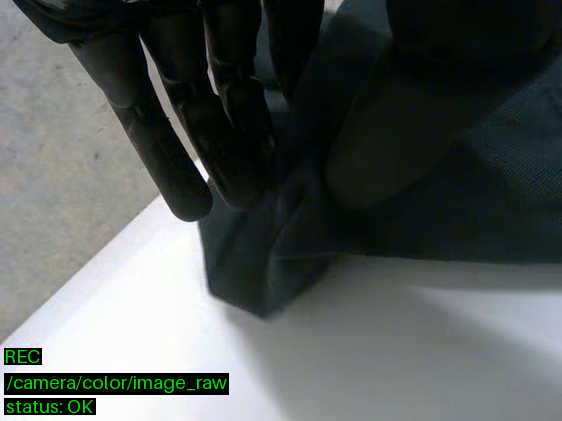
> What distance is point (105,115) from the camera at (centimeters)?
~48.6cm
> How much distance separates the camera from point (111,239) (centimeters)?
~51.5cm
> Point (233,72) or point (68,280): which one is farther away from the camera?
point (68,280)
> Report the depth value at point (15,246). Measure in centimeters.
~46.0cm
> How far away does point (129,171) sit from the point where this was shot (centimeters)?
~51.3cm
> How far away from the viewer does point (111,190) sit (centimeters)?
~50.5cm
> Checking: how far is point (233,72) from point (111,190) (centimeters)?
~43.6cm
